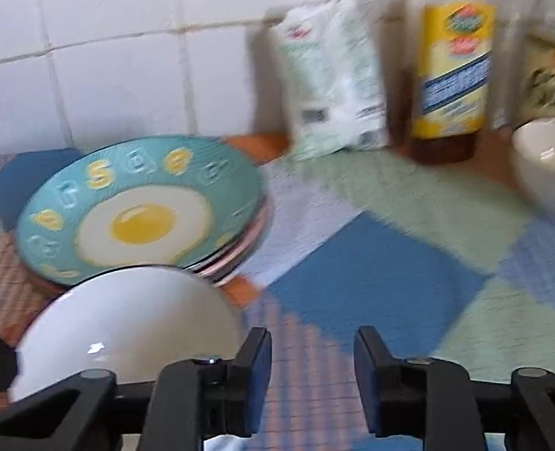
Q: How far is the point at (198, 86) to the point at (514, 212)?
A) 97 millimetres
B) 337 millimetres
C) 147 millimetres
D) 222 millimetres
A: B
Q: Along the viewing direction, how far away is the point at (466, 61)?
A) 1807 millimetres
B) 424 millimetres
C) 875 millimetres
A: B
Q: How far is the point at (521, 31) from me, looking through this camera?
A) 470 millimetres
B) 1857 millimetres
C) 935 millimetres
D) 237 millimetres
A: A
Q: Give the depth of the point at (514, 212) relative to the camera.
A) 195 millimetres
B) 416 millimetres
C) 91 millimetres
A: B
Q: How far back from the lens is the point at (204, 378)?
A) 169 millimetres
B) 93 millimetres
A: B
Q: Can you measure the point at (300, 101) to the point at (423, 14)?
A) 80 millimetres
B) 46 millimetres
C) 140 millimetres
D) 26 millimetres
A: C
